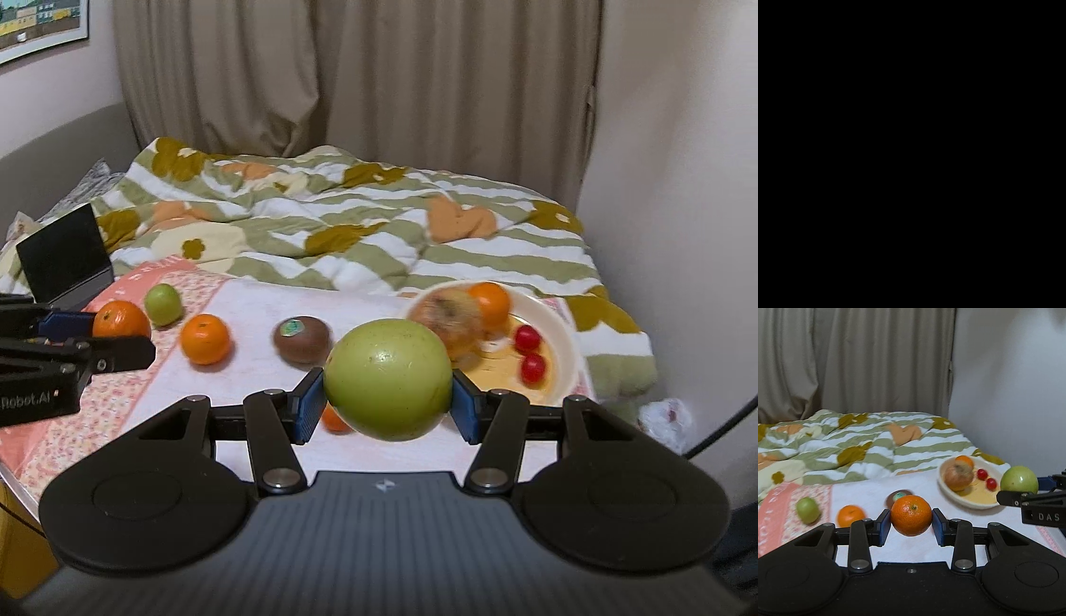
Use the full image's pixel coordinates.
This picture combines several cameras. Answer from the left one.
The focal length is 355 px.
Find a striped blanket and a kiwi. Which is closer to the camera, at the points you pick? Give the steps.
Striped blanket: pixel (360, 238), depth ≈ 85.2 cm
Kiwi: pixel (302, 340), depth ≈ 34.0 cm
Comparison: 34.0 < 85.2
Answer: kiwi
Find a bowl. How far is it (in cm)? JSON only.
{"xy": [566, 354], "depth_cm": 34.6}
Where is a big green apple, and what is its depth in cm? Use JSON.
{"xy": [389, 385], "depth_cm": 11.4}
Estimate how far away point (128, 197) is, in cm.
97.3
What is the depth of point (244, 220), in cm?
97.4
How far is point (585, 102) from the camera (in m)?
1.030
